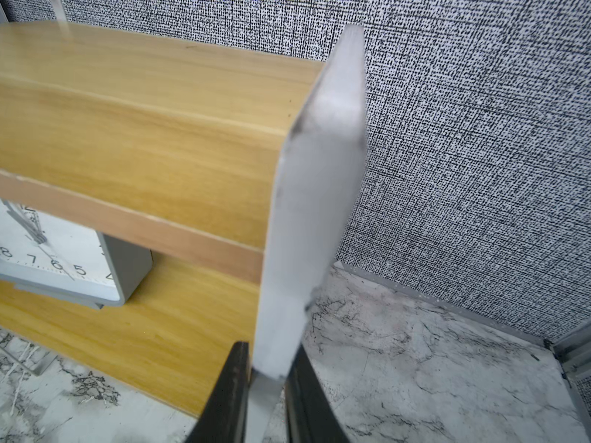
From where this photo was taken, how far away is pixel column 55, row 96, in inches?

It's about 4.2 in away.

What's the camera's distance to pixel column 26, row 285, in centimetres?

Maybe 19.6 cm.

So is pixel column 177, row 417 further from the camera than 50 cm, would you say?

No.

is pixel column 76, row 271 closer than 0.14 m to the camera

No.

